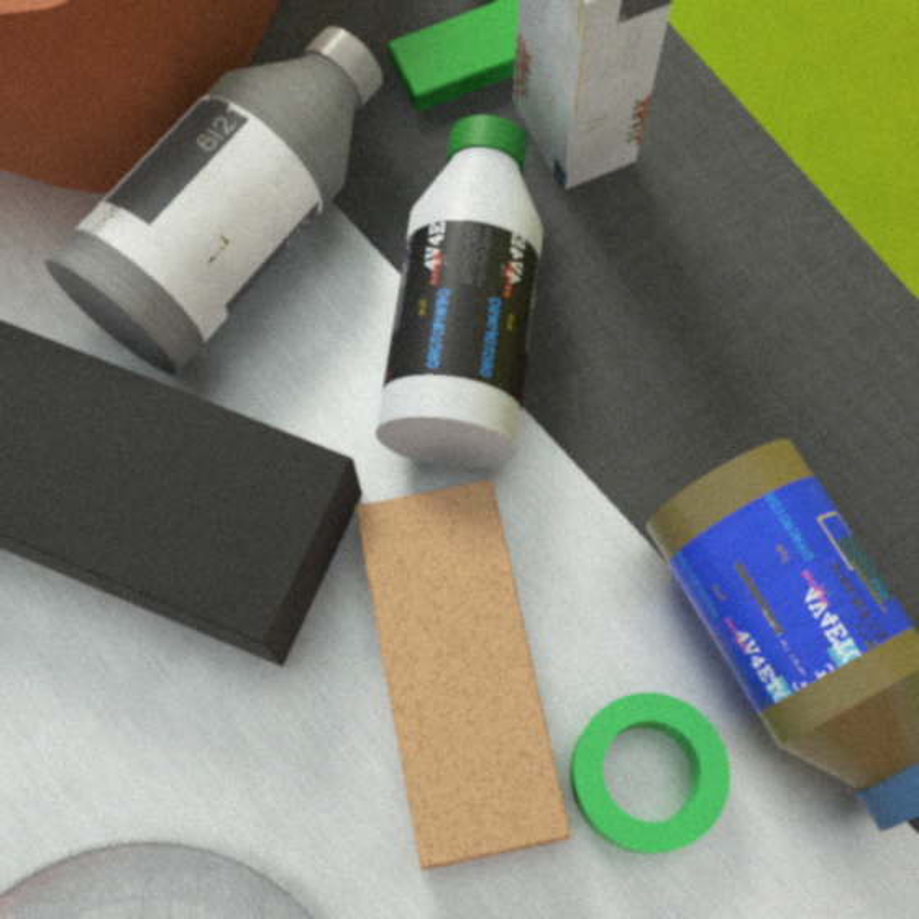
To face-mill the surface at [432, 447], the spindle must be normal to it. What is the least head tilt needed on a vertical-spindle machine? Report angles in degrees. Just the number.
90
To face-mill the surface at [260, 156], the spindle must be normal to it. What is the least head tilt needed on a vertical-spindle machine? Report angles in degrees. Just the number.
28
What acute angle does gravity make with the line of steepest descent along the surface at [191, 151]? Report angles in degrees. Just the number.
80
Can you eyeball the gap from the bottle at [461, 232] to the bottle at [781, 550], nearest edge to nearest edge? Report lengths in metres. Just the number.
0.052
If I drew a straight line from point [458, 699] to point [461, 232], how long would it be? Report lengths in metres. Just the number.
0.161
